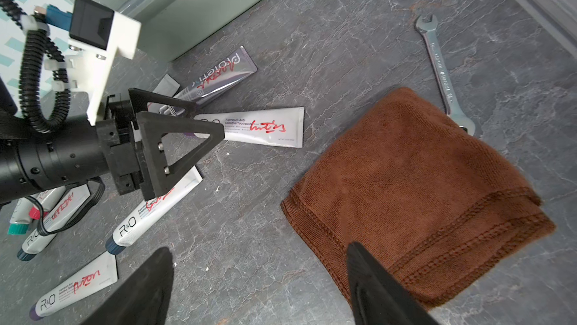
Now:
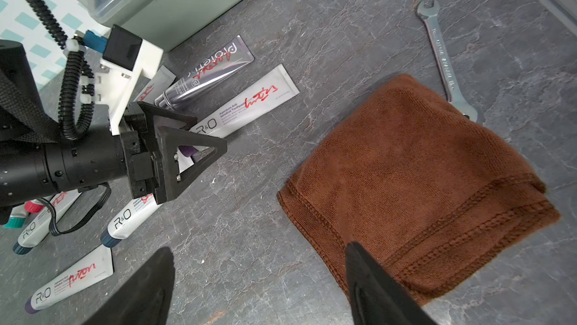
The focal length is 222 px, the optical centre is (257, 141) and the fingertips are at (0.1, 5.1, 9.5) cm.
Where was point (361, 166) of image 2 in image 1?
[363, 177]
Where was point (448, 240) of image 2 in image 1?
[448, 250]
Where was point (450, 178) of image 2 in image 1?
[449, 190]
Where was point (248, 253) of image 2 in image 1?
[251, 261]
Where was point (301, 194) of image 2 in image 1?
[305, 204]
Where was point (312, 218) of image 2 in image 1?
[315, 227]
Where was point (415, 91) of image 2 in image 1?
[415, 105]
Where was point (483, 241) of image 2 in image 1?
[481, 251]
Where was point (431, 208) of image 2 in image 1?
[431, 218]
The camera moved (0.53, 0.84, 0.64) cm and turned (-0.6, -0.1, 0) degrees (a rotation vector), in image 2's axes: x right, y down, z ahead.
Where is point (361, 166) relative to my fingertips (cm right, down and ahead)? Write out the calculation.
In image 1: (363, 177)
Lens distortion: small
Without the rotation = (363, 177) rotated by (0.6, 0.1, 0) degrees = (363, 175)
Shift in y = 175 − 166 = 9 px, too small to triangulate
Estimated depth ≈ 21.9 cm
Right of the camera ≈ 10.3 cm
Down from the camera ≈ 2.3 cm
From the fingertips = (right, down, depth) − fingertips = (10.3, 2.3, 21.9) − (0.1, 5.1, 9.5) = (10.2, -2.8, 12.4) cm
Between the fingers? no
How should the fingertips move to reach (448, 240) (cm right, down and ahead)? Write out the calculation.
In image 1: (448, 250)
Lens distortion: small
Without the rotation = (448, 250) rotated by (0.6, 0.1, 0) degrees = (448, 247)
Shift in y = 247 − 240 = 7 px, too small to triangulate
Estimated depth ≈ 18.2 cm
Right of the camera ≈ 15.8 cm
Down from the camera ≈ 7.6 cm
From the fingertips = (right, down, depth) − fingertips = (15.8, 7.6, 18.2) − (0.1, 5.1, 9.5) = (15.7, 2.5, 8.7) cm
Between the fingers? no
